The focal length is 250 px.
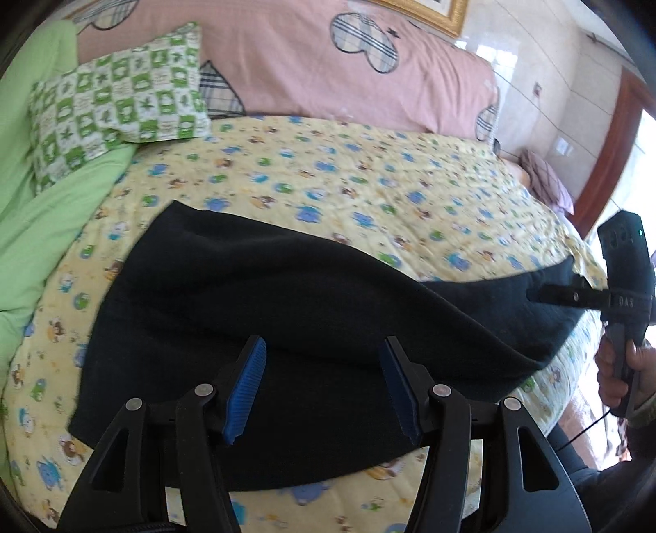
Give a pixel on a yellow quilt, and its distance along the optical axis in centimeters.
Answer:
[369, 181], 41.6 centimeters

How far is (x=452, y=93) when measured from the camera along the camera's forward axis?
0.583 meters

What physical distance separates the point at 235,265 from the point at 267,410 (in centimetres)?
10.8

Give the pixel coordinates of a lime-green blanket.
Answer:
[45,217]

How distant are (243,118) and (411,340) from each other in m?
0.518

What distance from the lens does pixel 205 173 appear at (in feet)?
1.104

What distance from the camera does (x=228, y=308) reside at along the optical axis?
169mm

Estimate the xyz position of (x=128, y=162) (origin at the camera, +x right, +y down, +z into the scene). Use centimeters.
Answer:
(-35.2, -20.2, 32.1)

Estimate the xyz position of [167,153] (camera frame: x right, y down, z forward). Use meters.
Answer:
(-0.281, -0.220, 0.355)

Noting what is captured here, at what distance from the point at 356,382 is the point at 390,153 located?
18.79 inches

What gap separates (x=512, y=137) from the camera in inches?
41.88

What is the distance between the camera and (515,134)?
3.446 ft

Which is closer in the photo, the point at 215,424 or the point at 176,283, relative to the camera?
the point at 215,424

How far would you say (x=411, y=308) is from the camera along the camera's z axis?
0.200 m

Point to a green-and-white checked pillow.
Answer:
[119, 103]

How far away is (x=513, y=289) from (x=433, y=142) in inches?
21.07

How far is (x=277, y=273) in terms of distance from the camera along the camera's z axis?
0.625 ft

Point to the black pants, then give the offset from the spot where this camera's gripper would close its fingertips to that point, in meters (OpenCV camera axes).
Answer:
(254,312), offset (-0.049, -0.008, 0.045)

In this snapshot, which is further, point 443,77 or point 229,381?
point 443,77

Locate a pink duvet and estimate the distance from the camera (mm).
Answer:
(328, 62), 414 mm

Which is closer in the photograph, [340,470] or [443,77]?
[340,470]

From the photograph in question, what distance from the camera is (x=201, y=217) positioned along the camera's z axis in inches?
7.63
